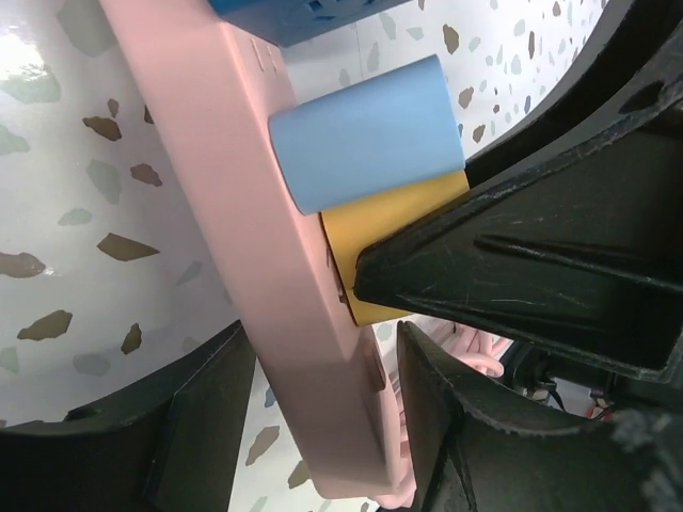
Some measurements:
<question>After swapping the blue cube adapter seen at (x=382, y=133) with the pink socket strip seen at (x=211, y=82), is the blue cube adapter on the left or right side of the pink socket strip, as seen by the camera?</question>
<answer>left</answer>
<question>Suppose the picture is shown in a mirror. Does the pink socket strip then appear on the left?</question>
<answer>no</answer>
